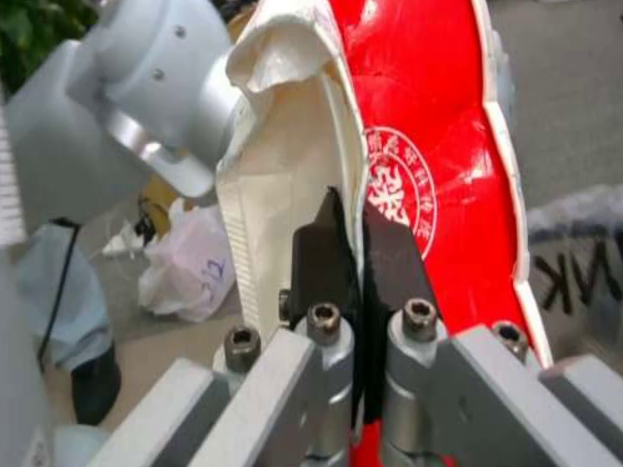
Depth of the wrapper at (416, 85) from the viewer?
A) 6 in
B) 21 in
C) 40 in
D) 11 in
A
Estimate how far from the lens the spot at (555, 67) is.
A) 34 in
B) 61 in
B
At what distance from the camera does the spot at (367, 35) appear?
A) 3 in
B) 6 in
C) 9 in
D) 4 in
B
